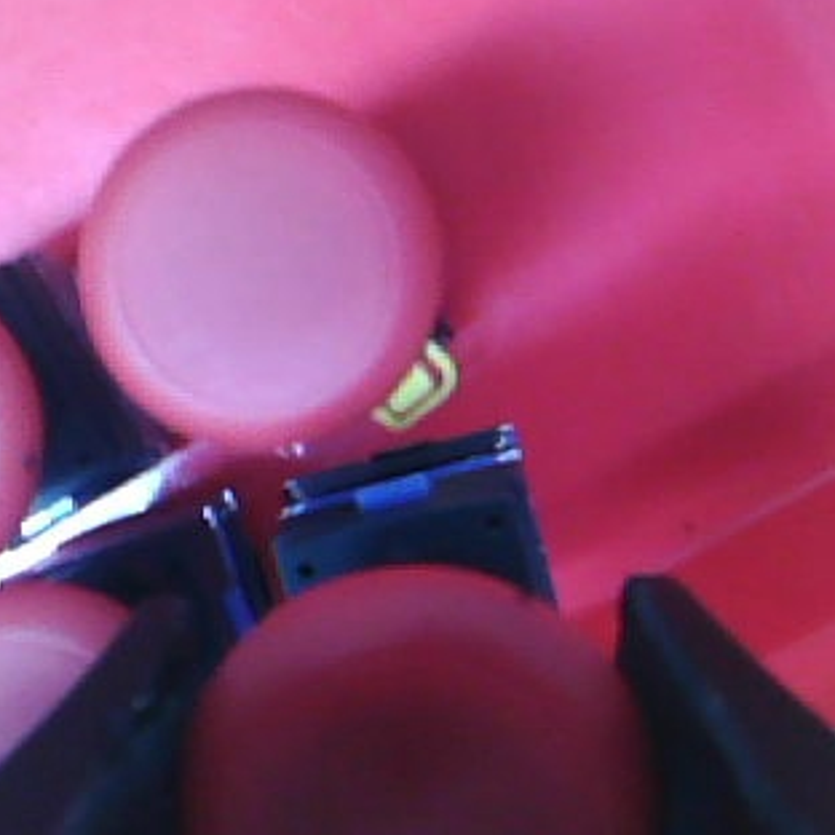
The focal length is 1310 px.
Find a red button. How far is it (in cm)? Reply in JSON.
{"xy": [421, 790], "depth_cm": 9.4}
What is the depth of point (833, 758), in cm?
8.3
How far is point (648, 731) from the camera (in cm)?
9.7
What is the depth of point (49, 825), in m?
0.078
